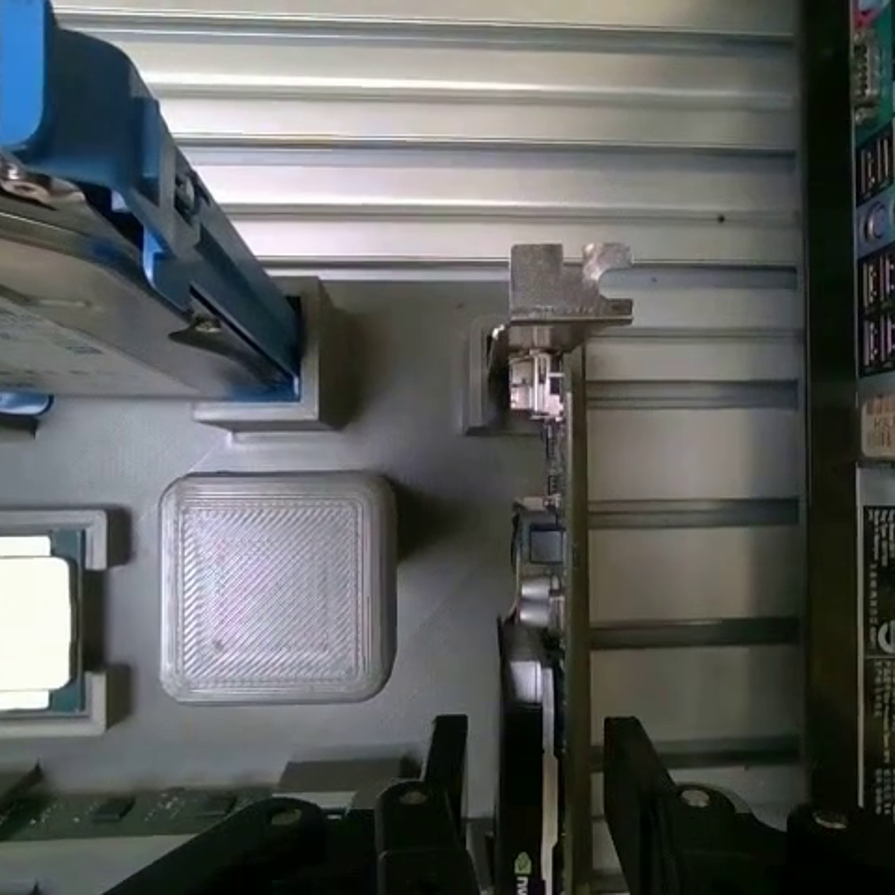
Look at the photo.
(1) If the rule is 'grab the gpu at 573,562 unless it is closer to the camera than the blank ribbed square at 275,588', should the gpu at 573,562 be grabbed?
Solution: Yes.
(2) A cursor meant for the gpu at 573,562 was placed on the hard drive at 53,280 by mistake. Which direction, as seen in this photo, corrects it: left or right?
Solution: Right.
(3) Using screen coordinates where y increases downward, is the dy needed to move a cursor from the hard drive at 53,280 to the blank ribbed square at 275,588 positive or negative?
Solution: Positive.
(4) If this image were projected onto a thin translucent screen, which side of the hard drive at 53,280 would the gpu at 573,562 seem to be on, left or right, to someone standing beside the projector?
Solution: Right.
(5) In top-left-origin pixel coordinates, would checking whether the y of the blank ribbed square at 275,588 exceeds the y of the hard drive at 53,280 return true?
Solution: Yes.
